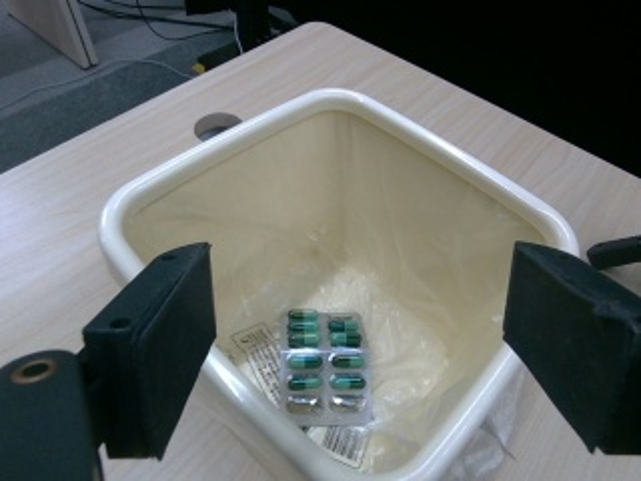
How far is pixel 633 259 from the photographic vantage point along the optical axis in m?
0.34

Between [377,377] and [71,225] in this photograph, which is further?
[71,225]

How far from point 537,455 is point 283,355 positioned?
0.17 m

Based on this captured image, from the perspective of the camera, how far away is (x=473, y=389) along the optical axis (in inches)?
5.65

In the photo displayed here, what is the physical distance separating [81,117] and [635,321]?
1647 mm

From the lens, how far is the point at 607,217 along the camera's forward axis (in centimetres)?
40.2

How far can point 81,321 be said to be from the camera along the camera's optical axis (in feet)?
1.00

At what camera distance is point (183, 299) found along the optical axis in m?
0.08

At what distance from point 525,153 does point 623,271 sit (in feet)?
0.50

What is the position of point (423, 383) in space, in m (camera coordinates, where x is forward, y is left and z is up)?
(0.284, -0.068, -0.094)

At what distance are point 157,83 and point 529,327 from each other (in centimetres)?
170.9

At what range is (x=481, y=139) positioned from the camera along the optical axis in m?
0.46

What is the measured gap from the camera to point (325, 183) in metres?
0.28

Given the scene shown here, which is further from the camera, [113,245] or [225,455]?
[225,455]

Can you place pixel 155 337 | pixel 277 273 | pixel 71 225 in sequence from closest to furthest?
pixel 155 337 < pixel 277 273 < pixel 71 225

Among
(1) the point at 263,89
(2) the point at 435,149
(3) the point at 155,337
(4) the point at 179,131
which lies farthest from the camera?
(1) the point at 263,89

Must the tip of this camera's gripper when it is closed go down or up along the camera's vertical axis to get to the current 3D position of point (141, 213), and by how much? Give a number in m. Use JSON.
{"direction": "up", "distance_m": 0.019}

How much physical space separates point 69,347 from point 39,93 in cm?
153.7

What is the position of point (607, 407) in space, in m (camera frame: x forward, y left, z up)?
(0.068, -0.046, -0.027)

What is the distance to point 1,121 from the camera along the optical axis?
138.7 centimetres

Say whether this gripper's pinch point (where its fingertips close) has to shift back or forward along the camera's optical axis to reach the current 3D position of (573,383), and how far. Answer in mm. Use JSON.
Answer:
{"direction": "back", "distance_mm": 37}

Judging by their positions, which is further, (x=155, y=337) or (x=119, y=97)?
(x=119, y=97)

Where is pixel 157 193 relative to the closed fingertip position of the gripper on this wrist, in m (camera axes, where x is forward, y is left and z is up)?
(0.075, 0.082, 0.028)

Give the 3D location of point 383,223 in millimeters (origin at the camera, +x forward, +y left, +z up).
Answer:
(283, -41, 11)

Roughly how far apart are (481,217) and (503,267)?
0.099 feet

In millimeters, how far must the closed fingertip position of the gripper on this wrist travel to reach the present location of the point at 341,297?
210

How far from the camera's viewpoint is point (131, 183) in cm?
17.9
